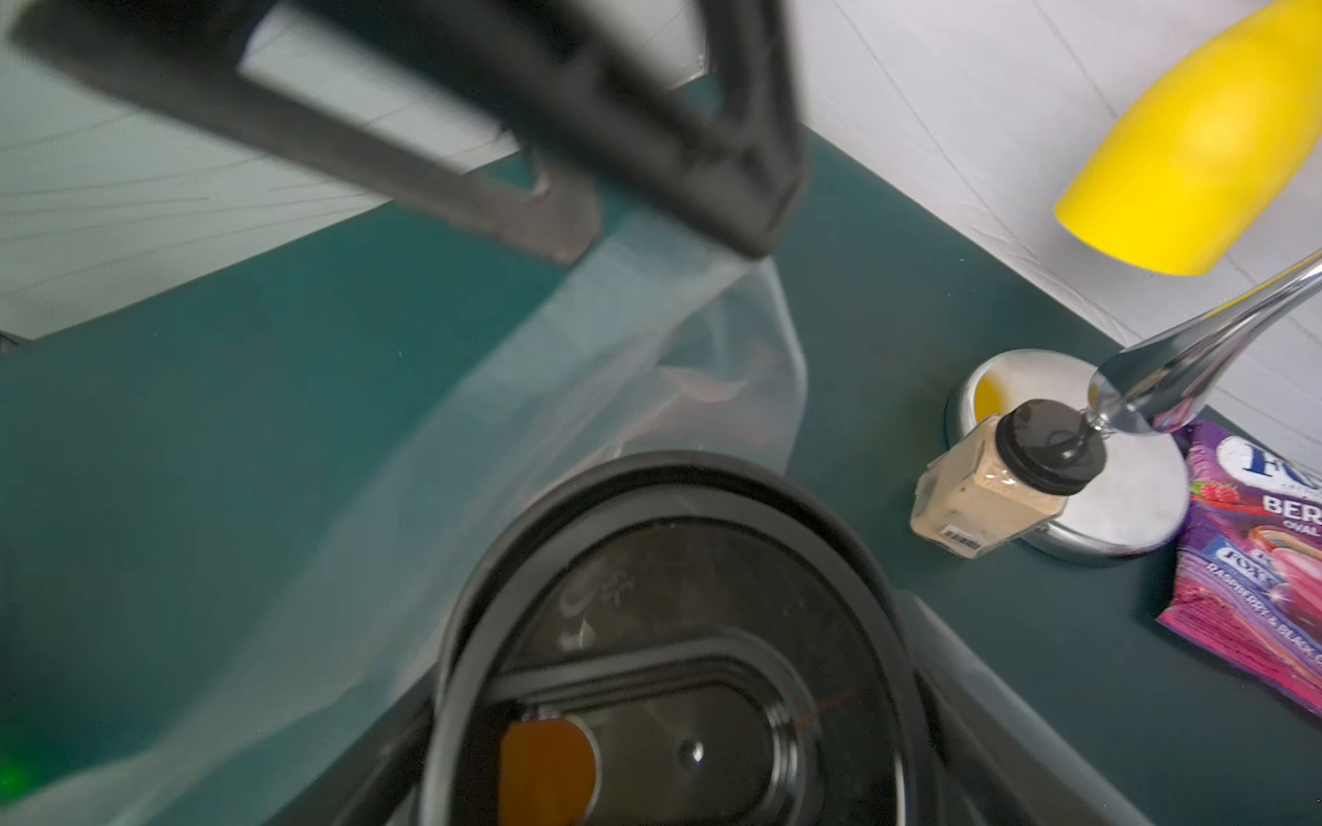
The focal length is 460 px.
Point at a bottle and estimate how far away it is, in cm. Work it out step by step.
Pixel: (1002, 483)
Endpoints: (932, 541), (1083, 415)
Span in the image = √((1083 - 932)² + (541 - 415)²) = 197 px
Actual span ≈ 10.9 cm
Distance from the camera = focal length · actual span / span in the image = 460 · 10.9 / 197 = 25.5 cm
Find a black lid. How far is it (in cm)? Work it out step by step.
Pixel: (1048, 442)
Endpoints: (1017, 477), (1083, 416)
Span in the image = √((1083 - 1017)² + (477 - 416)²) = 90 px
Actual span ≈ 4.4 cm
Distance from the camera = focal length · actual span / span in the image = 460 · 4.4 / 90 = 22.5 cm
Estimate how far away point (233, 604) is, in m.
0.267
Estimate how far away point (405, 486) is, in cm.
30.7
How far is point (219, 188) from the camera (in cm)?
36.6
